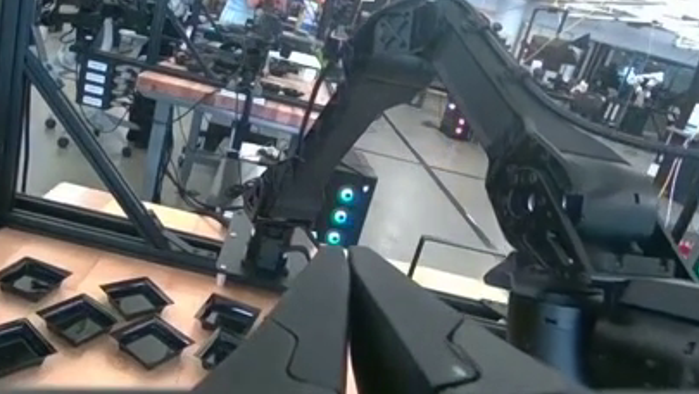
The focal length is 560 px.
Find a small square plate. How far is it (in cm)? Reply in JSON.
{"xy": [137, 296], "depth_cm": 62.8}
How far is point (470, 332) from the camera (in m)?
0.070
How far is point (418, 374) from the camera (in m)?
0.064
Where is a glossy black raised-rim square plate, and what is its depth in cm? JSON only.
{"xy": [152, 341], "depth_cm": 56.6}
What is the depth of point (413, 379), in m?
0.065
